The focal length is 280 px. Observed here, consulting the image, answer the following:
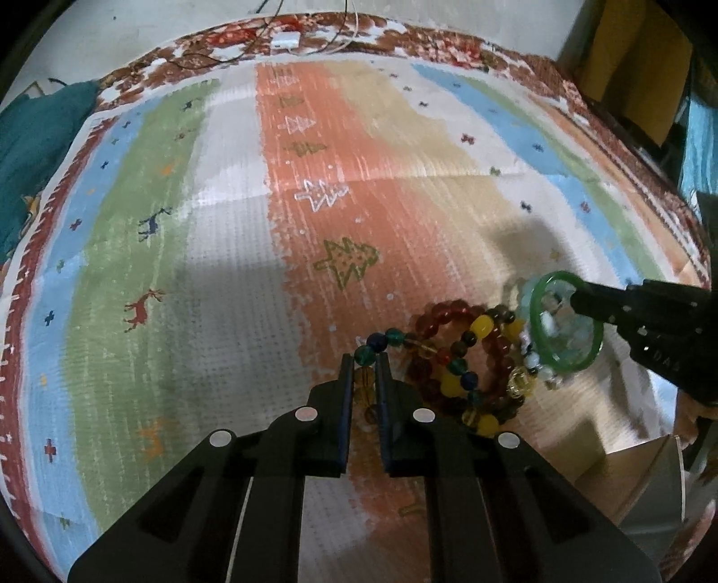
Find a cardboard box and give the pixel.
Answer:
[628, 470]

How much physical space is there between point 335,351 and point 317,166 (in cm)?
16.2

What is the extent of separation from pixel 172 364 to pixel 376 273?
137mm

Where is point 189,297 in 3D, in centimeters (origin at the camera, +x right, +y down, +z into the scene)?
(-10.9, 0.0, 14.8)

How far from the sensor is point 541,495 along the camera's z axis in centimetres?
4.1

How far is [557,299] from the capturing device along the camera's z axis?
17.0cm

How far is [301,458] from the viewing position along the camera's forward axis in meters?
0.060

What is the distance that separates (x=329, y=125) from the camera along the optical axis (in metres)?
0.258

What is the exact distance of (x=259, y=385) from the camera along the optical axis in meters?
0.131

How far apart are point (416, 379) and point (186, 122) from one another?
1.278 feet

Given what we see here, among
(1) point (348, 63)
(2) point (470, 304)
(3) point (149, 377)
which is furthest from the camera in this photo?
(1) point (348, 63)

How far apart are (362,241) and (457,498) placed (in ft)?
0.533

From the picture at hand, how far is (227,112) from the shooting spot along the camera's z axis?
26.0 centimetres

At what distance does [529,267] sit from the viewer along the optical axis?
19.6 cm

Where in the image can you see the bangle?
(545, 354)

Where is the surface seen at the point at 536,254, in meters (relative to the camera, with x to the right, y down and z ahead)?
(0.150, -0.037, 0.204)

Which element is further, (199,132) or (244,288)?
(199,132)

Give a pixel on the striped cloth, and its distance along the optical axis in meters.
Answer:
[224, 268], 0.160 meters

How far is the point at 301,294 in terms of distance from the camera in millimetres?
160

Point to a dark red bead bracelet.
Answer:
(448, 309)

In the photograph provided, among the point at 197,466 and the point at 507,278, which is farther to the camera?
the point at 507,278
